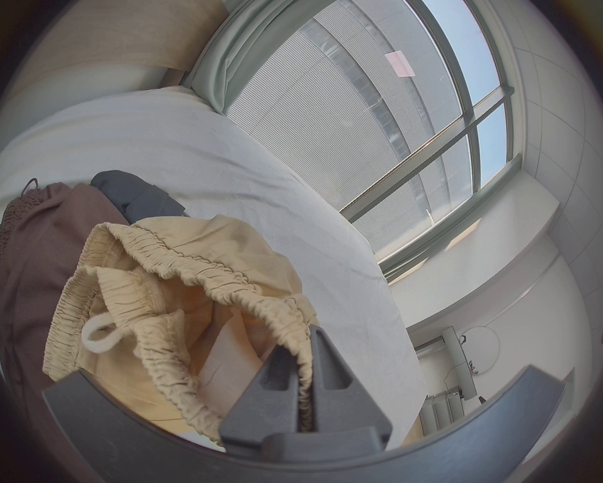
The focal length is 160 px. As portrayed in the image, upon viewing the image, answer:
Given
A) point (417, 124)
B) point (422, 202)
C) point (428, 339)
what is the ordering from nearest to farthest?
point (417, 124), point (422, 202), point (428, 339)

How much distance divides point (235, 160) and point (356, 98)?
38.86 inches

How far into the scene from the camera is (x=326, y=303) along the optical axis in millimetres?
441

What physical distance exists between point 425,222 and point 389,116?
4.383ft

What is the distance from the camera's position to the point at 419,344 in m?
1.816

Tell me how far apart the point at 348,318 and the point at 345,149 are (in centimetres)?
116.3

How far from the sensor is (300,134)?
1.007 meters

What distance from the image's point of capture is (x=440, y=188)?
1.360 metres

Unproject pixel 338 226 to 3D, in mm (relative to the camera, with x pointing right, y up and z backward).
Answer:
(239, 96, -1055)

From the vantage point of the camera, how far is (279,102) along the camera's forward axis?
840 mm

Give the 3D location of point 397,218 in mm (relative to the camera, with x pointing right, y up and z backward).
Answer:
(1019, 244, -1581)

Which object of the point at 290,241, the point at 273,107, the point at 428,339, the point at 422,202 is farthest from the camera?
the point at 428,339

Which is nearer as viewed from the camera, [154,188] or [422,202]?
[154,188]

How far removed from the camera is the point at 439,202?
1502 mm

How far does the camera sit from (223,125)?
0.630 metres

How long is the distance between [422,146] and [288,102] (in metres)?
1.217

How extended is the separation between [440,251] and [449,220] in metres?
0.408

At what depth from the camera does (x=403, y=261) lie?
1.864 meters

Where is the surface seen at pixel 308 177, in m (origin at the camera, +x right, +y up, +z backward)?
(0.057, 0.511, -1.250)

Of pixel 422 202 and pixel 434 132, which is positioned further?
pixel 422 202

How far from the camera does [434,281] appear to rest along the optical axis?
1.595m

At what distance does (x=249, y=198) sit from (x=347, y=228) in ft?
3.141

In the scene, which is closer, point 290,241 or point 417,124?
point 290,241
